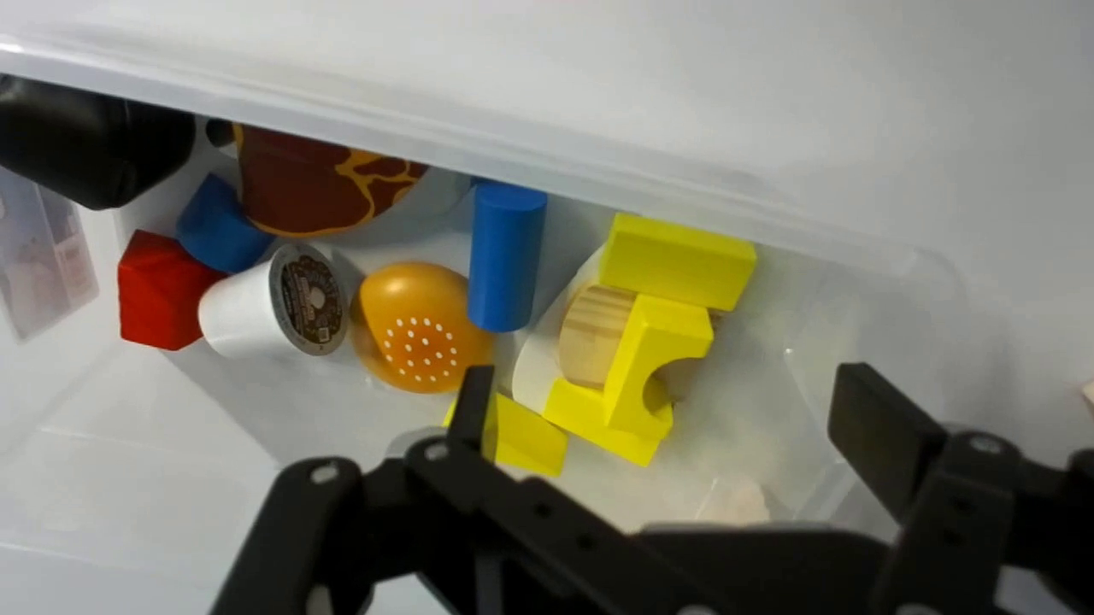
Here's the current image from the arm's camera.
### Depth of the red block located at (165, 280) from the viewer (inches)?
10.5 in

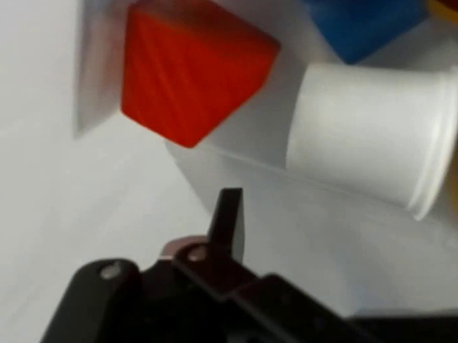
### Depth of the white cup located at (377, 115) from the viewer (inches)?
5.5 in

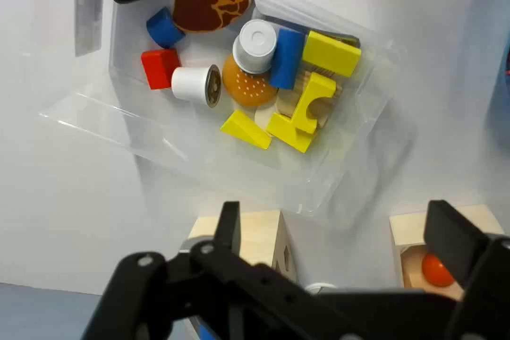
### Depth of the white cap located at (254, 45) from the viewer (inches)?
13.8 in

